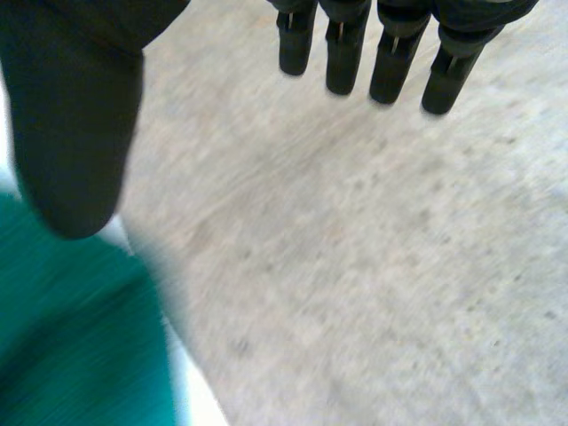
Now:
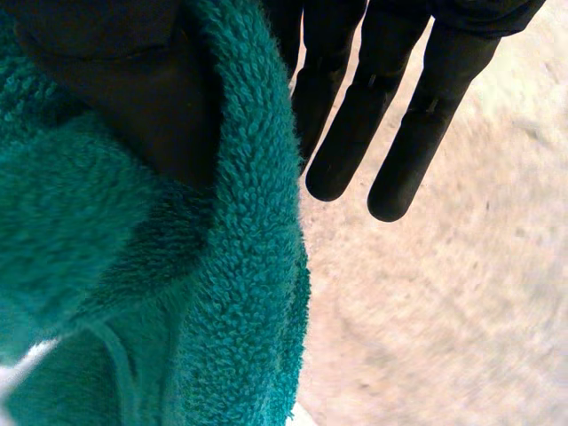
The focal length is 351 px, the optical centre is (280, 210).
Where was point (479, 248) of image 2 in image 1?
[503, 326]
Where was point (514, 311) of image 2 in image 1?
[537, 405]
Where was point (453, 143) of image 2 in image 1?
[488, 202]
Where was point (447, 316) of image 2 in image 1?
[459, 398]
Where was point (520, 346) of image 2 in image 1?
out of view
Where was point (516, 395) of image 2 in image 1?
out of view
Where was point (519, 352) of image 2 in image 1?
out of view
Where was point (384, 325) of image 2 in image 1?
[382, 396]
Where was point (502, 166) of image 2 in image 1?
[537, 237]
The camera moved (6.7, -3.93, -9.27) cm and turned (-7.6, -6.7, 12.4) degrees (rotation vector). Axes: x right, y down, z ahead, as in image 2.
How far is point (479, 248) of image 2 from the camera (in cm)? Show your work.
Same point in image 1: (503, 326)
Lens distortion: small
Corrected for the turn = (503, 326) rotated by (7.6, 6.7, -12.4) degrees = (575, 227)
Parallax in x = 575 - 479 = 96 px
Pixels from centre = 575 - 280 = 295 px
Depth = (focal length * move right - pixels from centre * move ahead) / parallax = (351 * 6.7 - 295 * (-9.27)) / 96 = (2351.7 - (-2734.65)) / 96 = 5086.35 / 96 = 53.0 cm
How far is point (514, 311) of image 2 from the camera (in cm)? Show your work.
Same point in image 1: (537, 405)
Lens distortion: small
Corrected for the turn = (537, 405) rotated by (7.6, 6.7, -12.4) degrees = (623, 299)
Parallax in x = 623 - 514 = 109 px
Pixels from centre = 623 - 280 = 343 px
Depth = (focal length * move right - pixels from centre * move ahead) / parallax = (351 * 6.7 - 343 * (-9.27)) / 109 = (2351.7 - (-3179.61)) / 109 = 5531.31 / 109 = 50.7 cm
